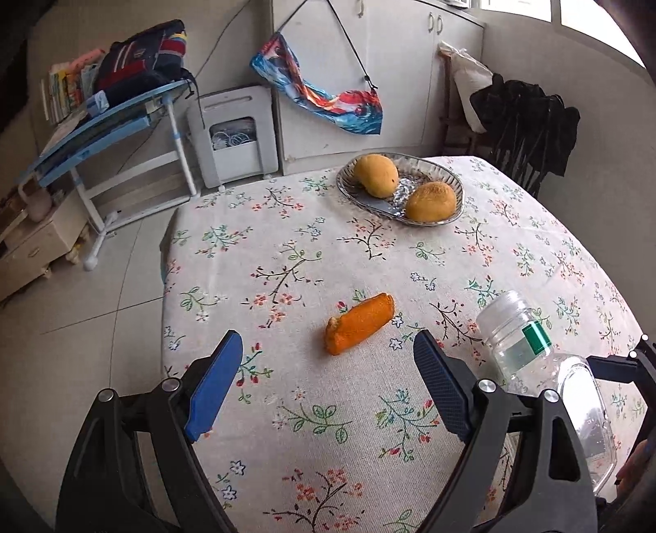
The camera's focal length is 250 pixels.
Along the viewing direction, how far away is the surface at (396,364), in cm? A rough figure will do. 14 cm.
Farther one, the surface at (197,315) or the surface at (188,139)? The surface at (188,139) is further away.
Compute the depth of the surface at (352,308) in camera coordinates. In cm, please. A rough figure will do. It's roughly 16 cm from the lens.
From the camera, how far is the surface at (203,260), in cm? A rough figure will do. Roughly 19 cm from the viewpoint.
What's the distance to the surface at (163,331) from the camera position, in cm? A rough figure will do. Roughly 15 cm.
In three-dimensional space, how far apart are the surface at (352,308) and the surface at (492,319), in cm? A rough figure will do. It's about 9 cm.
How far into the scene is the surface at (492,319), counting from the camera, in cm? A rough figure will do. Looks like 14 cm.
